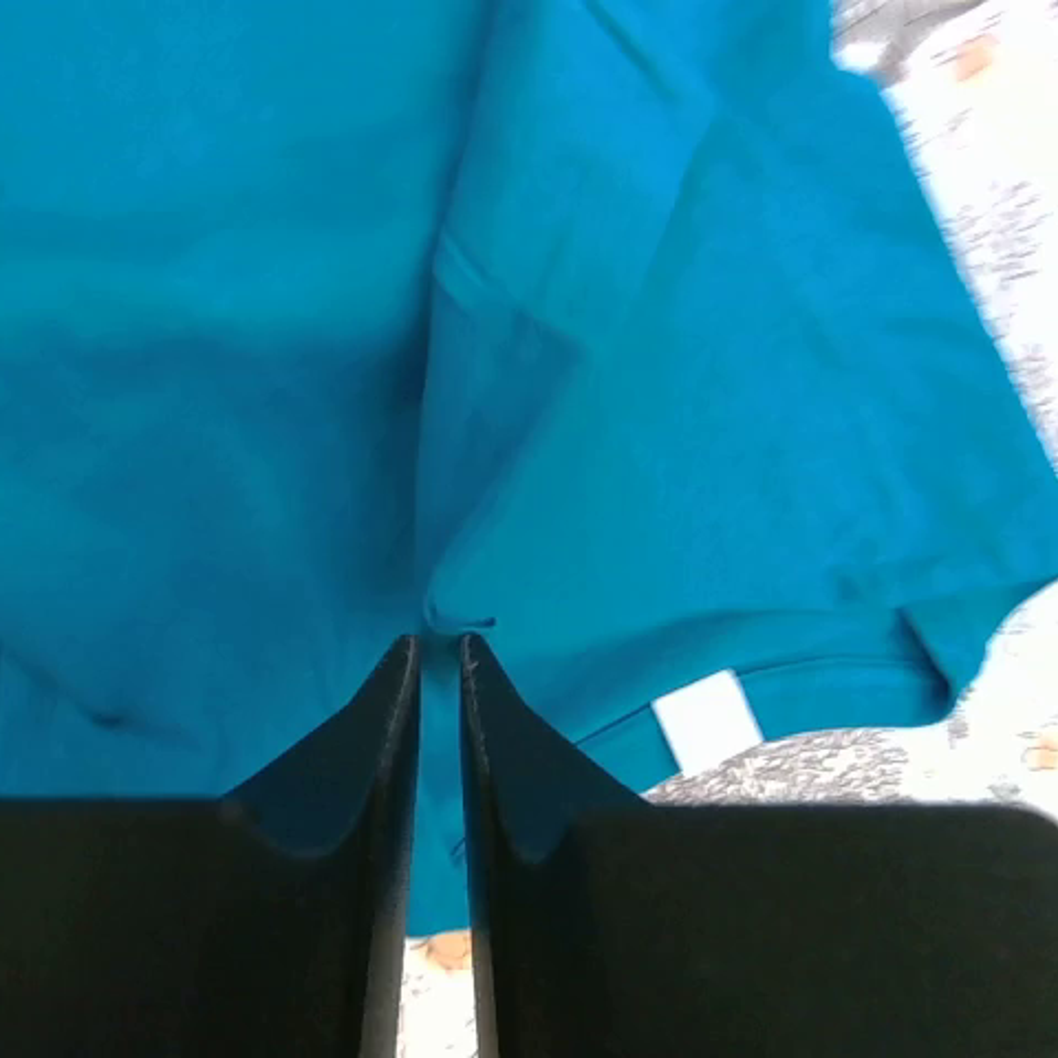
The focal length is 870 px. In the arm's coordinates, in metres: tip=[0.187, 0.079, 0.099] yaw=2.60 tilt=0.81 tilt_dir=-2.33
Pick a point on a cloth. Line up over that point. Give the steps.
Cloth: pixel (203, 347)
Going straight down, the gripper lands at: (376, 586)
Gap right in the picture ≈ -0.041 m
Gap up in the picture ≈ 0.059 m
Picture right, in the arm's axes = (cos(yaw), sin(yaw)) = (cos(2.60), sin(2.60)) = (-0.857, 0.516)
Picture up, in the arm's axes = (-sin(yaw), cos(yaw)) = (-0.516, -0.857)
Move = gap right × picture right + gap up × picture up = -0.041 × (-0.857, 0.516) + 0.059 × (-0.516, -0.857) = (0.005, -0.072) m
New position = tip + move = (0.187, 0.079) + (0.005, -0.072) = (0.192, 0.007) m
Length of the move = √(0.005² + (-0.072)²) = 0.072 m
Lined up already (within 0.02 m)? 0.072 ≥ 0.02, so no
